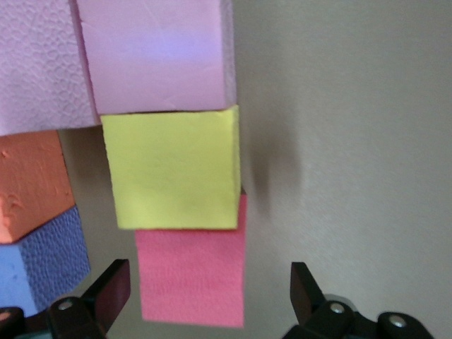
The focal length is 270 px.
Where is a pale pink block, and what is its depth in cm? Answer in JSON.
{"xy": [159, 57], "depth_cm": 11.6}
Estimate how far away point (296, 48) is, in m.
0.165
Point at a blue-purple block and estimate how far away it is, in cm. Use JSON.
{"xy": [46, 258], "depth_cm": 17.8}
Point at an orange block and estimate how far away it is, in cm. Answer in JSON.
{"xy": [32, 183], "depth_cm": 17.1}
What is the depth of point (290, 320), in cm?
22.0
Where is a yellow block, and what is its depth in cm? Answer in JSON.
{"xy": [173, 170], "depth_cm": 13.2}
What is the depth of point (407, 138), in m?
0.173
